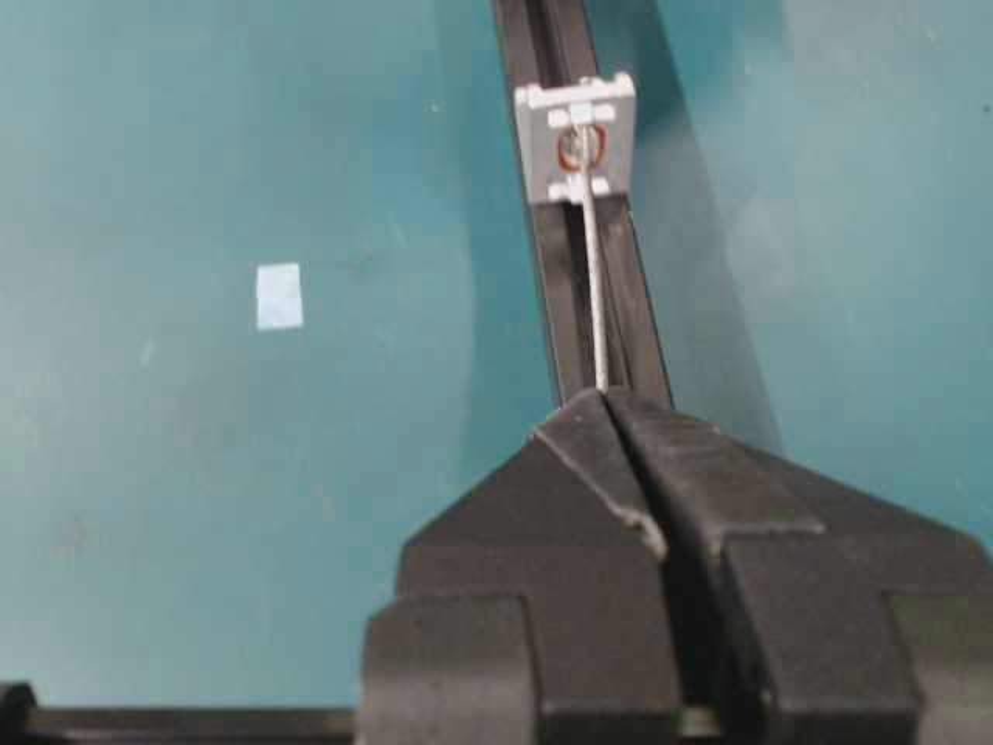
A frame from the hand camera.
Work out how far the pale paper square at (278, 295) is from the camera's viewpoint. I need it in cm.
23.9 centimetres
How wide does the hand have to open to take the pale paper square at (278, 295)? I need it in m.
0.011 metres
